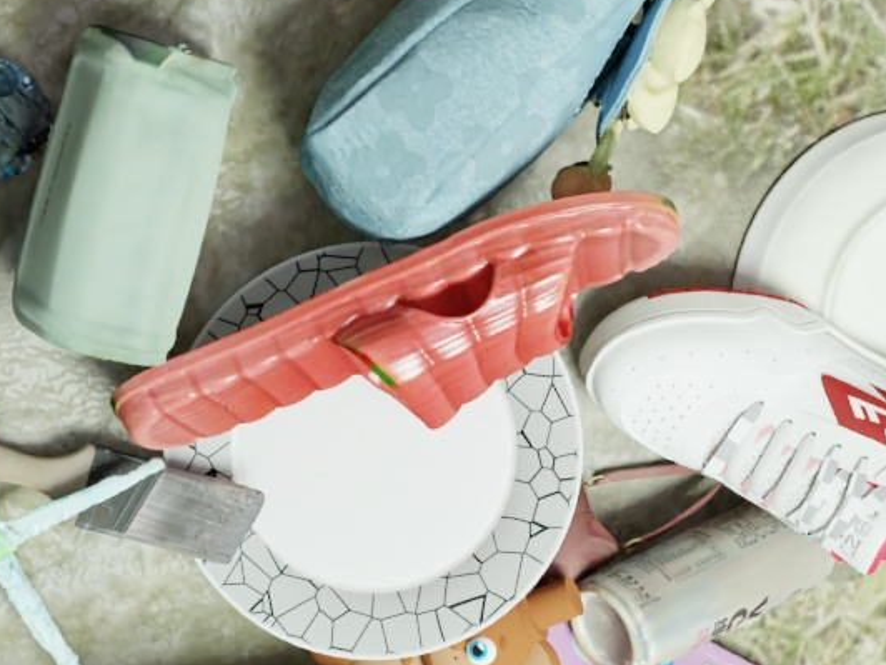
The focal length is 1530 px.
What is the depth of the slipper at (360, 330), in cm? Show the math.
Opposite edges: (141, 444), (674, 208)
True size across the line of sight ≈ 24.3 cm
Apparent size = sqrt((674 - 141)^2 + (444 - 208)^2) = 583 px
Depth = focal length * true size / apparent size = 1530 * 24.3 / 583 = 63.8 cm
